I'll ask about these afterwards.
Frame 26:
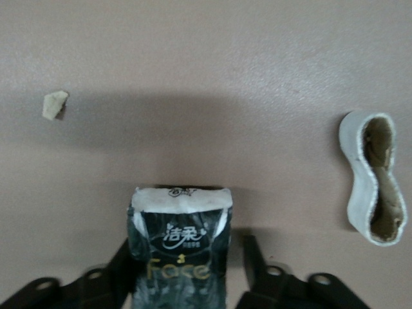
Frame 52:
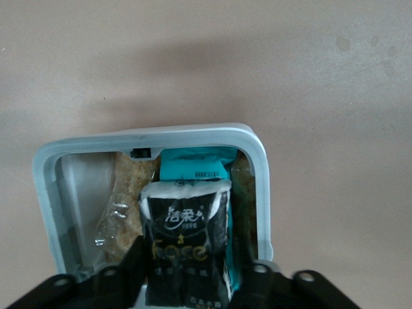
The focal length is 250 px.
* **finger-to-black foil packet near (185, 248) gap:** 2.7 cm
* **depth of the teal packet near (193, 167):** 16.2 cm
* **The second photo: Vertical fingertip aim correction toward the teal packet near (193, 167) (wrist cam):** up
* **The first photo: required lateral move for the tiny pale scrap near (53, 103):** left
